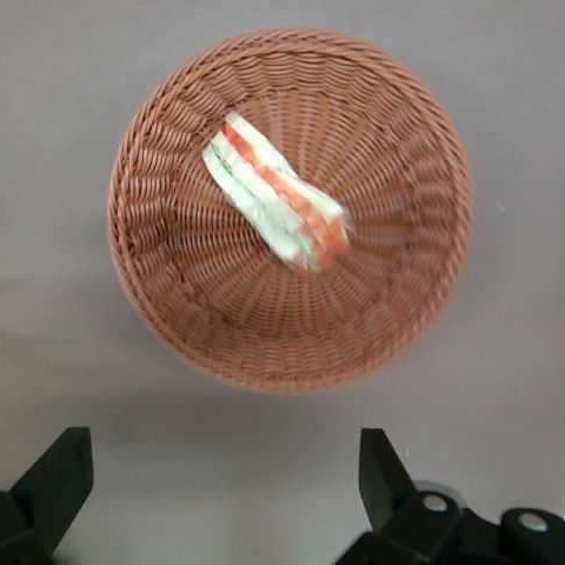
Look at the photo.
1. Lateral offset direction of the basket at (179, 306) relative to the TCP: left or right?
The answer is left.
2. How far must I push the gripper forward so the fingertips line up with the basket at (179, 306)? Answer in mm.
252mm forward.
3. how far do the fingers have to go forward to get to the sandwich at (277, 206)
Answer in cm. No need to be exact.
Still 19cm.
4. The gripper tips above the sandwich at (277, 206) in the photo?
No.
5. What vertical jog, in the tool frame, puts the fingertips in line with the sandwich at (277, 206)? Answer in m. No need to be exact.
Shift 0.08m up.
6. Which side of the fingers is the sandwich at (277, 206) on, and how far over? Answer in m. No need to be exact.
About 0.02m to the right.
